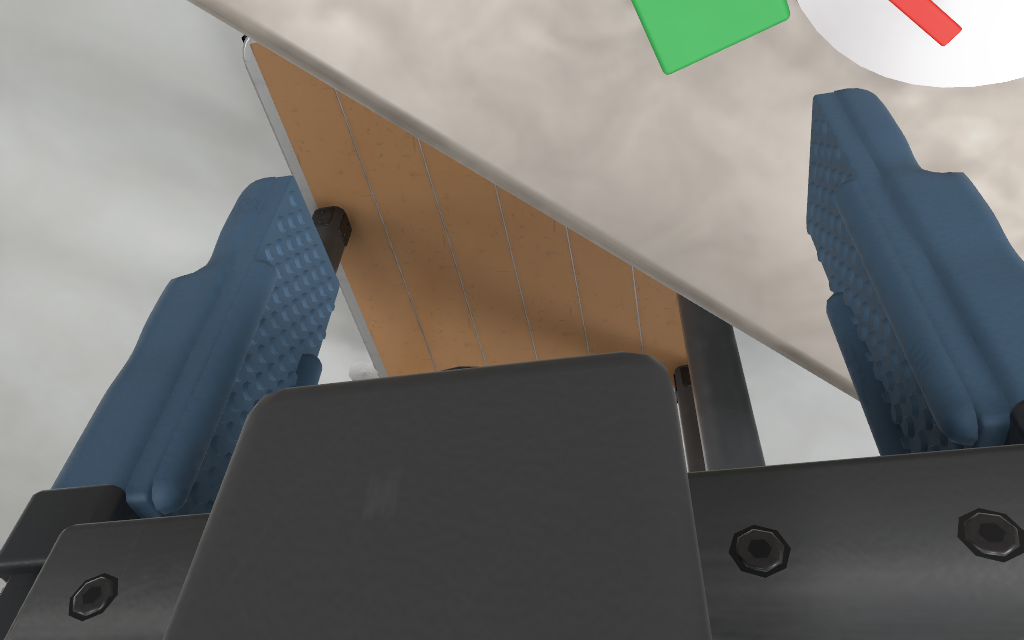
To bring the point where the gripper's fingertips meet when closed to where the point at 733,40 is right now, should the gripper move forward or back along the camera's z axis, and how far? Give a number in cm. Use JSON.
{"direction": "forward", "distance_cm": 11.8}

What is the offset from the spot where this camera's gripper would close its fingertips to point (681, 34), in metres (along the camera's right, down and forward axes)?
(0.050, -0.073, 0.118)

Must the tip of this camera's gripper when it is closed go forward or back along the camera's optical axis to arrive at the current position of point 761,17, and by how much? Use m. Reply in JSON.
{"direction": "forward", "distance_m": 0.113}

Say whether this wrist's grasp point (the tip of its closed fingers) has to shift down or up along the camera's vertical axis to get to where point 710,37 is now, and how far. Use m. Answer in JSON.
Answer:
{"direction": "up", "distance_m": 0.072}

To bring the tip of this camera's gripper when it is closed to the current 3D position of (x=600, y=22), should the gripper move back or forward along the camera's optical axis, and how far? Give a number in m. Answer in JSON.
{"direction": "forward", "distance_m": 0.161}

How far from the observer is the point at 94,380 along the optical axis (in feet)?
5.541

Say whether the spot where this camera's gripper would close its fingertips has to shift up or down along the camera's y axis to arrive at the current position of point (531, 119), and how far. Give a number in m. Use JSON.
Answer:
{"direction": "up", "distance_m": 0.062}

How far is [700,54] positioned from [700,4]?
1.7 centimetres

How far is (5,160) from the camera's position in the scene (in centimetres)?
133.8

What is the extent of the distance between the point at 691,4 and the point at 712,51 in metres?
0.019

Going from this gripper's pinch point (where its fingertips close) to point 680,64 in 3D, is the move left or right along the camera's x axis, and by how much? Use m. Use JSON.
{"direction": "right", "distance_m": 0.051}

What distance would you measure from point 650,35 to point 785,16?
0.044m

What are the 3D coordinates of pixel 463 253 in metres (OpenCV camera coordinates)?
(-0.075, -0.103, 1.249)

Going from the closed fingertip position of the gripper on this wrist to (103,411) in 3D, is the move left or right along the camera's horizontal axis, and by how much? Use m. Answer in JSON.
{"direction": "left", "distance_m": 0.064}

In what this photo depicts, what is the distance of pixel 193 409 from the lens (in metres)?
0.110

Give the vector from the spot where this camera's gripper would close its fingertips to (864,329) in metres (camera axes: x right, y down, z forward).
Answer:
(0.046, 0.025, -0.033)

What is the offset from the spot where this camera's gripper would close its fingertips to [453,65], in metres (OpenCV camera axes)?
(-0.032, -0.081, 0.176)

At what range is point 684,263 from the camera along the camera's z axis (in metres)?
0.395

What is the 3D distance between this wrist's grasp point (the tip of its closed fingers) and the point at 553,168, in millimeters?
211

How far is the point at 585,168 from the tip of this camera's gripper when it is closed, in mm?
212
